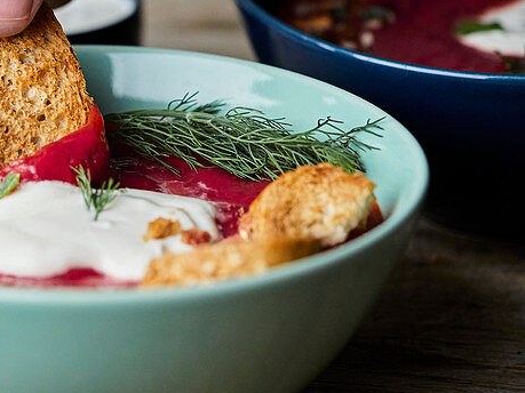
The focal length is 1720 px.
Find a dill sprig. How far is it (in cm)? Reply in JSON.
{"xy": [237, 138], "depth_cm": 45.1}
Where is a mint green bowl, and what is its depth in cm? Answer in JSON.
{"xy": [78, 337], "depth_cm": 35.9}
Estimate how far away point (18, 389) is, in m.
0.367
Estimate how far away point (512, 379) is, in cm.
44.1
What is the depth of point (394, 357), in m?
0.450
